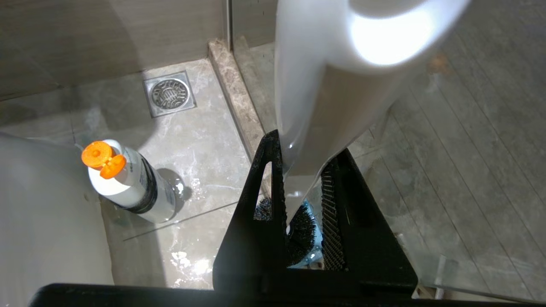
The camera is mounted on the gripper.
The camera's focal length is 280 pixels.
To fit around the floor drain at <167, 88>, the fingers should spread 0.097 meters.
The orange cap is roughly 0.027 meters across.
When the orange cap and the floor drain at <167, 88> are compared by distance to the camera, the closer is the orange cap.
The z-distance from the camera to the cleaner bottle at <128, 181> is 0.329 meters.
